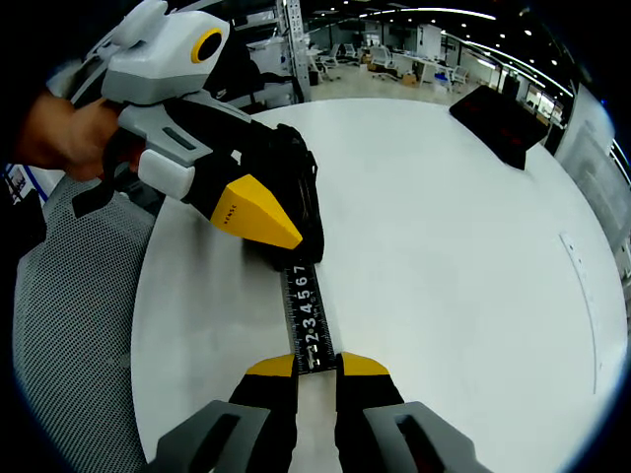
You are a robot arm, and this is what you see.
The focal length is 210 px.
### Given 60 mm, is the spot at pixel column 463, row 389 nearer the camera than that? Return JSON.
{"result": false}

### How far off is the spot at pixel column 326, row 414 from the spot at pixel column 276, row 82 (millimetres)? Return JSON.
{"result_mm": 1107}

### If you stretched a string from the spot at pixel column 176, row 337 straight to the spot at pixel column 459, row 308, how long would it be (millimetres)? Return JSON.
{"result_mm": 233}

